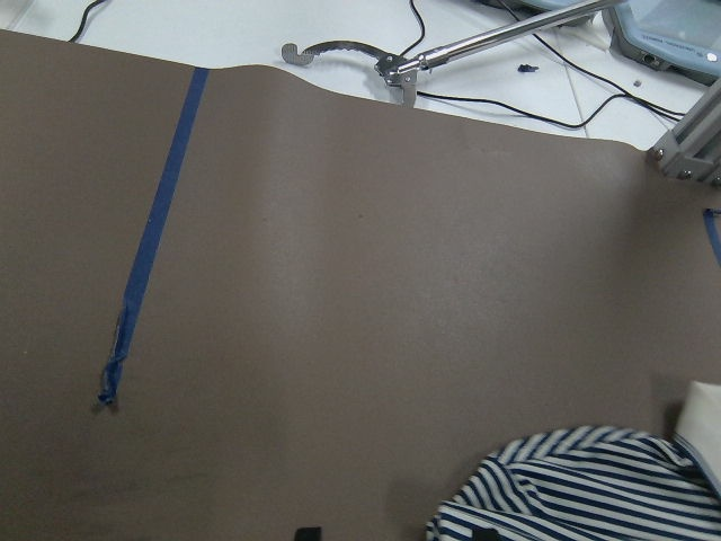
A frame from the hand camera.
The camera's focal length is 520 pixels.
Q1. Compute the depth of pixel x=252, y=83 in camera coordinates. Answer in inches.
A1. Its depth is about 15.2 in.

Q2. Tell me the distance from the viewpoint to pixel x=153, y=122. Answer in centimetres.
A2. Approximately 34.8 cm.

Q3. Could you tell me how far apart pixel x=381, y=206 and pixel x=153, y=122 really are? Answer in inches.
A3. Somewhere around 6.3 in.

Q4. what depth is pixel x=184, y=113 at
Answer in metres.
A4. 0.358 m.

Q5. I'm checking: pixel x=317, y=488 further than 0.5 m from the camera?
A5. No.

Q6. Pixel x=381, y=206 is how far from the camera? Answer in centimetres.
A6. The camera is 35.0 cm from pixel x=381, y=206.

